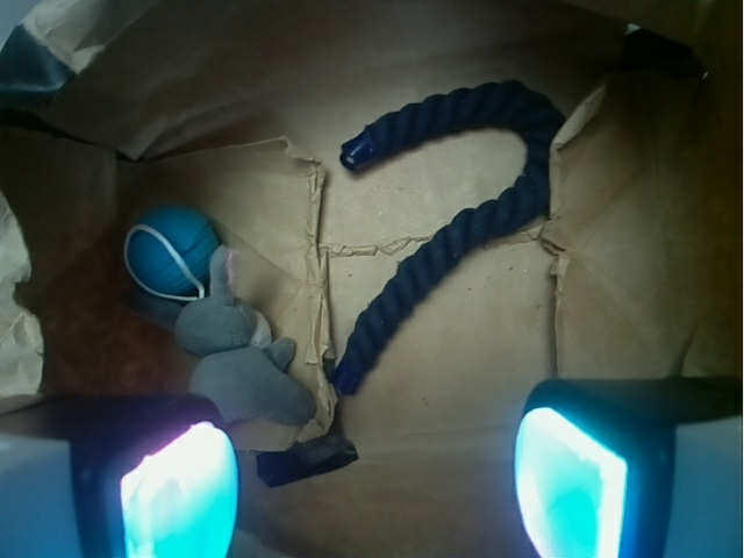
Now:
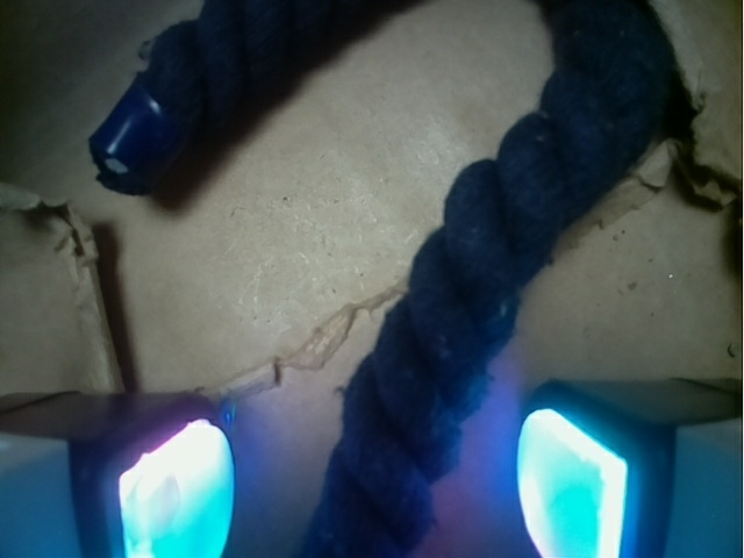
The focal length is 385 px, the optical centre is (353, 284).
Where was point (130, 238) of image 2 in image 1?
[335, 180]
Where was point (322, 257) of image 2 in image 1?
[406, 216]
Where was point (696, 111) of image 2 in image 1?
[549, 219]
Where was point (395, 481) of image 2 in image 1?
[406, 292]
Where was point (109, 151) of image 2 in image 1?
[351, 154]
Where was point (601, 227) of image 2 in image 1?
[508, 244]
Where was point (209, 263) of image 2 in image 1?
[363, 202]
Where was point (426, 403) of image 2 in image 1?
[423, 273]
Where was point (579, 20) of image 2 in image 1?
[527, 172]
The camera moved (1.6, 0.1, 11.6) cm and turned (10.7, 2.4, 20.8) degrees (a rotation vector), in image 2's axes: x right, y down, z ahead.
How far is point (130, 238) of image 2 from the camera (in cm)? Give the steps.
Same point in image 1: (335, 180)
Lens distortion: small
Without the rotation = (335, 180) rotated by (-10.7, -2.4, -20.8) degrees = (298, 268)
Shift in x = 298 − 130 = 168 px
Pixels from centre = 298 − 353 = -55 px
Depth = (focal length × move right − pixels from centre × move ahead) ÷ shift = (385 × 1.6 − (-55) × 11.6) ÷ 168 = (616 − (-638)) ÷ 168 = 1254 ÷ 168 = 7.5 cm
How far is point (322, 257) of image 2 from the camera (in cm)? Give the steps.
Same point in image 1: (406, 216)
Lens distortion: small
Without the rotation = (406, 216) rotated by (-10.7, -2.4, -20.8) degrees = (375, 276)
Shift in x = 375 − 322 = 53 px
Pixels from centre = 375 − 353 = 22 px
Depth = (focal length × move right − pixels from centre × move ahead) ÷ shift = (385 × 1.6 − 22 × 11.6) ÷ 53 = (616 − 255.2) ÷ 53 = 360.8 ÷ 53 = 6.8 cm
